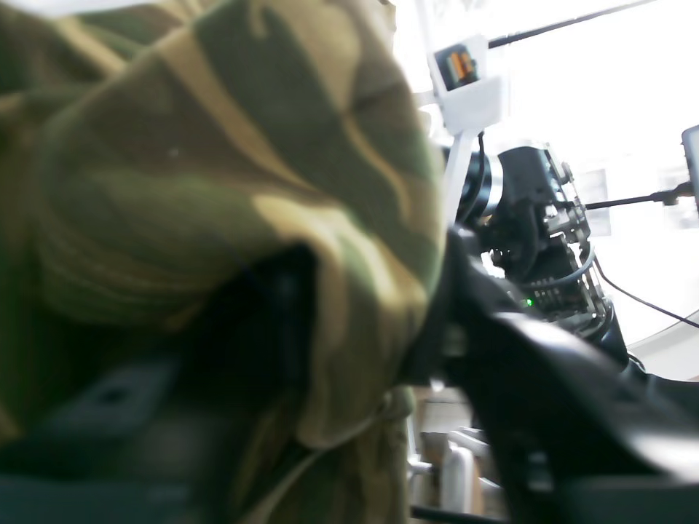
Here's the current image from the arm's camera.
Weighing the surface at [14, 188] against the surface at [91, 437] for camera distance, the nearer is the surface at [91, 437].
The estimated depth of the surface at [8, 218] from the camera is 0.093 metres.
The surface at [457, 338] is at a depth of 0.086 metres.
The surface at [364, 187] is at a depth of 0.082 metres.
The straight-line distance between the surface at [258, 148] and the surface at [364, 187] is 0.022 metres.
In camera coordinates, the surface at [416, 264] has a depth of 0.084 metres.
